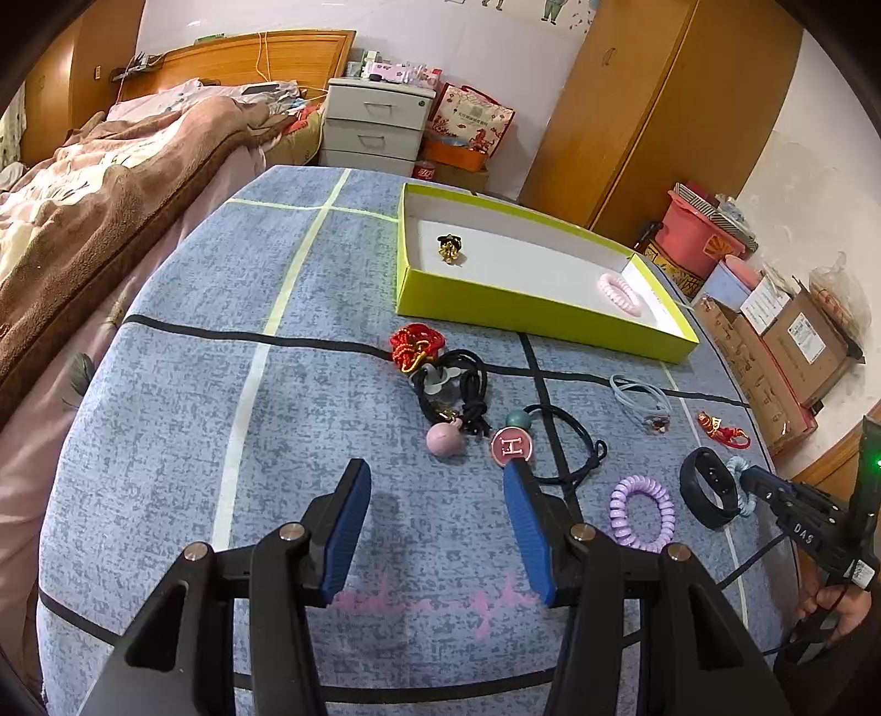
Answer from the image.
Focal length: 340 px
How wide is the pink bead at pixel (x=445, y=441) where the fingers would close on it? About 1.6cm.
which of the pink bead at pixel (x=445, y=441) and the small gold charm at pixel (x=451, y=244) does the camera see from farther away The small gold charm.
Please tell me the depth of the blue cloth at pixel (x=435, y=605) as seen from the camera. About 10.6cm.
